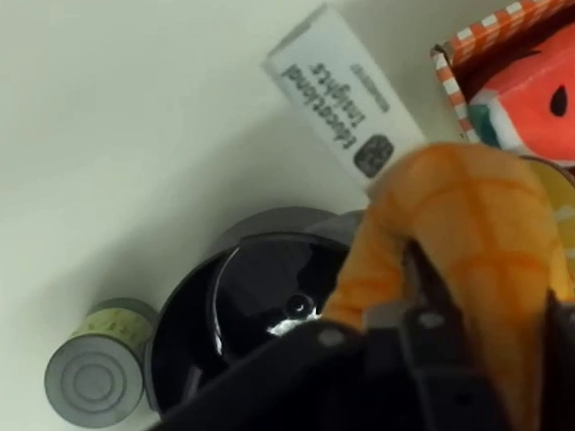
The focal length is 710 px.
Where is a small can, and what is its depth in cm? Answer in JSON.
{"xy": [96, 375], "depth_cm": 30.8}
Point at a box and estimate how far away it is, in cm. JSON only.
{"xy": [532, 8], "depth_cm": 26.9}
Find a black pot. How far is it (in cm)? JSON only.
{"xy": [183, 323], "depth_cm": 29.4}
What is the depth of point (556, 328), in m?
0.124
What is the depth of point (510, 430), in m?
0.092
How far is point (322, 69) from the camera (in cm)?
17.9
